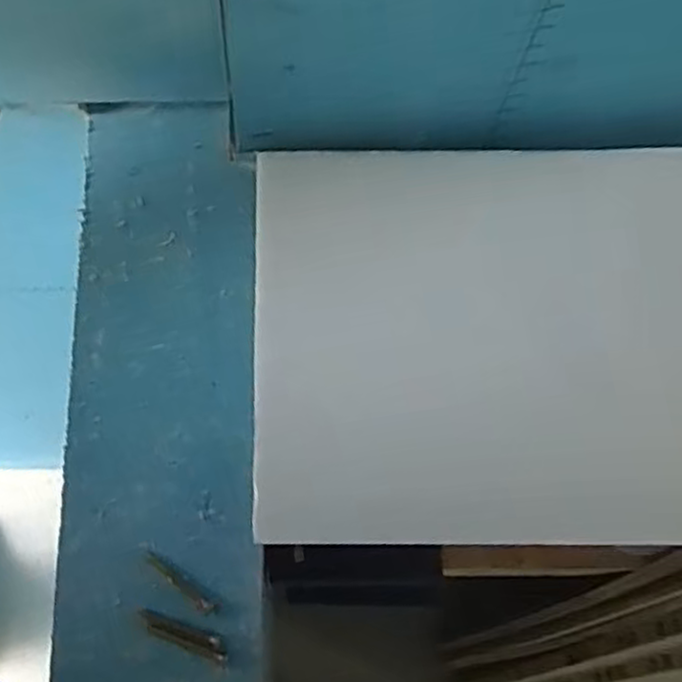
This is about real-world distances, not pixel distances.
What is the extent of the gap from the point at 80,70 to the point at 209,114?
0.067 m

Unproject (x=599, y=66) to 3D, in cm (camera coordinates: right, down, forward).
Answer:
(10.9, -11.7, 34.2)

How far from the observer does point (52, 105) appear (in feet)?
1.241

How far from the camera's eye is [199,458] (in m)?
0.325

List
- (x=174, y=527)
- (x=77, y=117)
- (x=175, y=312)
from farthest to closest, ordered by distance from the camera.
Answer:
(x=77, y=117)
(x=175, y=312)
(x=174, y=527)

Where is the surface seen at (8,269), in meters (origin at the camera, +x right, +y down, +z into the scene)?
(-0.263, -0.055, 0.555)

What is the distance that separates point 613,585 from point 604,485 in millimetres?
332

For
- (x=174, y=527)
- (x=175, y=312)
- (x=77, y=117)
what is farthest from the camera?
(x=77, y=117)

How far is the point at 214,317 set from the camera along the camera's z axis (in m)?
0.351

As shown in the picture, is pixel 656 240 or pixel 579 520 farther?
pixel 656 240

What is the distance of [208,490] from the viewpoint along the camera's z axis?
1.049ft

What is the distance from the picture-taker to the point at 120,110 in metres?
0.388

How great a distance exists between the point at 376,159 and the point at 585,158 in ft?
0.329

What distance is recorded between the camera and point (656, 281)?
369mm

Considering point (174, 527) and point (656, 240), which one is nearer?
point (174, 527)

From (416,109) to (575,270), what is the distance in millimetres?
110

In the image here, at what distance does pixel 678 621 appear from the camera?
552 mm

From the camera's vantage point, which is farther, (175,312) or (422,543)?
(175,312)

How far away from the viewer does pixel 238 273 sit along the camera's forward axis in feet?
1.178

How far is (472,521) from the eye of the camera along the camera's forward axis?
12.74 inches

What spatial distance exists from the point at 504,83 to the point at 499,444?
0.537ft

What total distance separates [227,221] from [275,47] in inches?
3.38

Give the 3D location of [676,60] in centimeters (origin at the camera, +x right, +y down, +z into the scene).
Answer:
(14.0, -11.7, 33.9)
